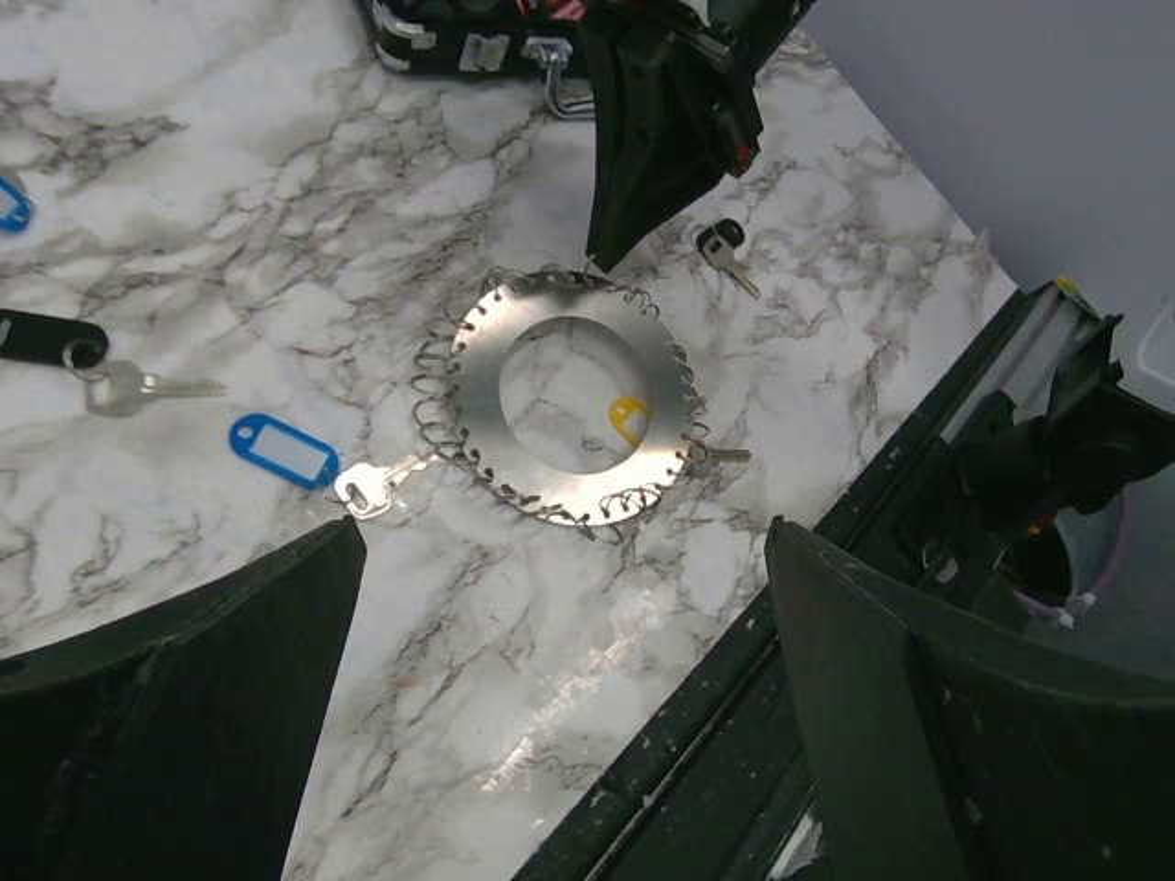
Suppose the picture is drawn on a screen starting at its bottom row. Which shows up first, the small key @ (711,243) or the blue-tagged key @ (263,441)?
the blue-tagged key
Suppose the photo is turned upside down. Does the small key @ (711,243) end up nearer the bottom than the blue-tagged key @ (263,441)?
yes
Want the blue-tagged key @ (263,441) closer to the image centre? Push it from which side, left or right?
left
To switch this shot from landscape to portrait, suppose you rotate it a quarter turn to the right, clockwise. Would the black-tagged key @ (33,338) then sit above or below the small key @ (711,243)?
above
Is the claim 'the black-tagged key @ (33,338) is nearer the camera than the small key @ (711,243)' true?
yes
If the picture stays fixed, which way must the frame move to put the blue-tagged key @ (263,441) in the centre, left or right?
left
